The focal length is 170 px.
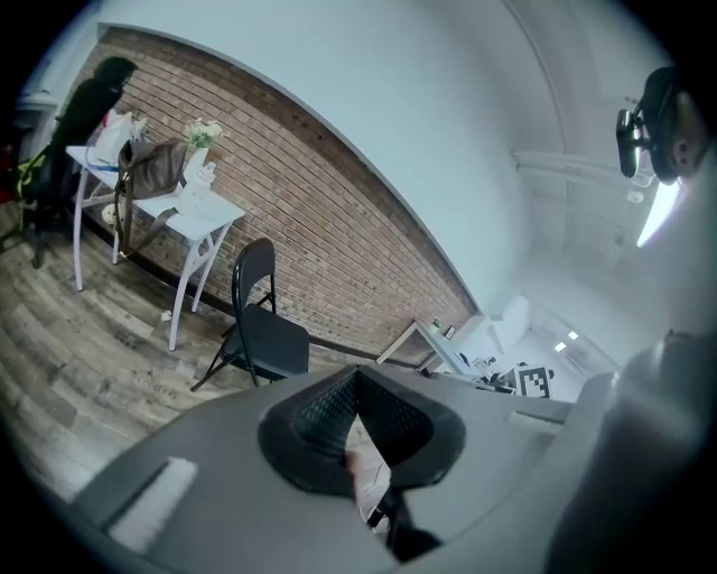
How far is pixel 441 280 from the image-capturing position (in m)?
1.752

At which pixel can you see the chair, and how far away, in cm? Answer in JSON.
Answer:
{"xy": [263, 331], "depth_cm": 74.8}

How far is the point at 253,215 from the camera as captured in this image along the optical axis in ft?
2.914

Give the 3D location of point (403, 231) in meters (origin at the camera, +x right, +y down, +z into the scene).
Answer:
(0.363, -0.418, 1.291)

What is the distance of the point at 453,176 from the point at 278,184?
1.215 metres

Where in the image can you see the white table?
(202,213)

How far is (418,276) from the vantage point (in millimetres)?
1591

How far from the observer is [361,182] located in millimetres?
1009

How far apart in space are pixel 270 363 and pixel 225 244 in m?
0.797

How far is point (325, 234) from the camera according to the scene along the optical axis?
110.4 centimetres

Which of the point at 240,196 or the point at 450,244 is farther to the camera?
the point at 450,244

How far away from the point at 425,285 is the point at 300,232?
1.295m

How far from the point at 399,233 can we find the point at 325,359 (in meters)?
1.274

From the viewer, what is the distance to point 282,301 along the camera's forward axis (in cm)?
123.2

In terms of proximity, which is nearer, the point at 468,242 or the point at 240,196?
the point at 240,196

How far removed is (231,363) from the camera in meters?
0.545

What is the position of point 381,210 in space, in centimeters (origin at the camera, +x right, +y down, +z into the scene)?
(16.5, -52.7, 114.6)

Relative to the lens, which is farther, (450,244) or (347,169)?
(450,244)

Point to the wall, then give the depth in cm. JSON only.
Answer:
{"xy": [335, 258], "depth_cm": 121.4}

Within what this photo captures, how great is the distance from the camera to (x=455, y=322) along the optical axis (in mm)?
2355
